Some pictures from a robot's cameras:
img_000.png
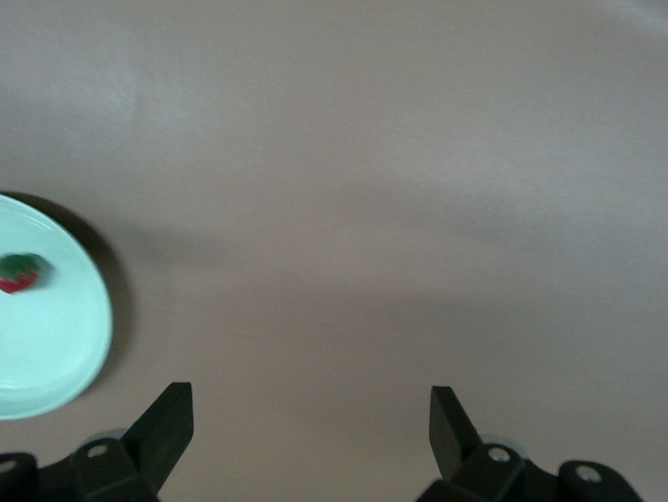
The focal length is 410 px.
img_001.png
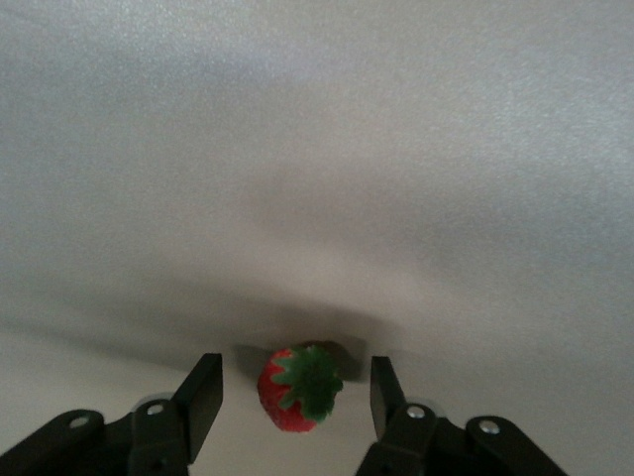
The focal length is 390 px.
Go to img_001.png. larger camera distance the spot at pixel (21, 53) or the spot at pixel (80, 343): the spot at pixel (80, 343)
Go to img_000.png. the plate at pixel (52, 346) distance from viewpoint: 35.5cm
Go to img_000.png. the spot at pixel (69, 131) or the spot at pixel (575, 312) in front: the spot at pixel (69, 131)
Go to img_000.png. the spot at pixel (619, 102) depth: 34.4cm
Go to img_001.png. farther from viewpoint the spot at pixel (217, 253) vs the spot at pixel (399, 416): the spot at pixel (217, 253)
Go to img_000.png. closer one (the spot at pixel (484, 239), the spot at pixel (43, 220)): the spot at pixel (43, 220)
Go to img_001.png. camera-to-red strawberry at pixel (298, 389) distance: 14.3cm
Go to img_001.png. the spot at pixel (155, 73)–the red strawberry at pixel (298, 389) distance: 12.1cm
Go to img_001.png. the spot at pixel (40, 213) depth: 14.5cm
